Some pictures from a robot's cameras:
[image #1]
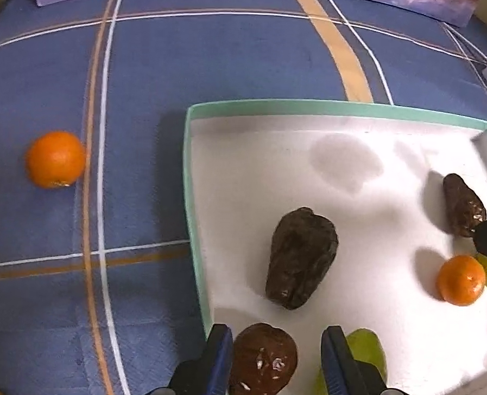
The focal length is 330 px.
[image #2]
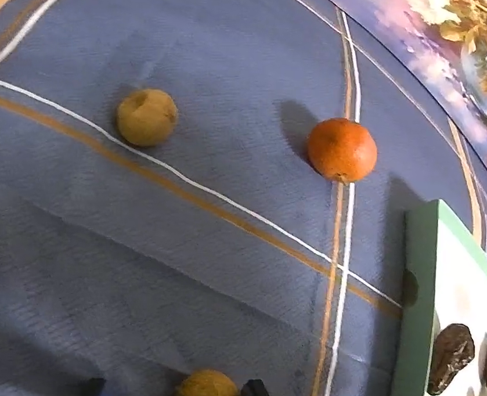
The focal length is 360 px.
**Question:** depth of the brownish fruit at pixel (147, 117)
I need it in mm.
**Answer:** 135

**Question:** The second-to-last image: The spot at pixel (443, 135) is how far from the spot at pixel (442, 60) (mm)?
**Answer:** 142

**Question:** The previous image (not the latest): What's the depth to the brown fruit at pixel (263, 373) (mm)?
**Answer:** 143

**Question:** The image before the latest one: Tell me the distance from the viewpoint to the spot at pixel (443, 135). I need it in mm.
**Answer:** 267

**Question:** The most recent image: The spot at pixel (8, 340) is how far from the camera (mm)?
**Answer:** 91

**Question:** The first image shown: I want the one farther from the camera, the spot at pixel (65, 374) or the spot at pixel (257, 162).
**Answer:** spot at pixel (257, 162)

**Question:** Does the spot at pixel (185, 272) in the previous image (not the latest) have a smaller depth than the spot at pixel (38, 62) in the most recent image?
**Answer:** no

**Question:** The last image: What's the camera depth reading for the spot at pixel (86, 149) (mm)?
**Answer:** 131

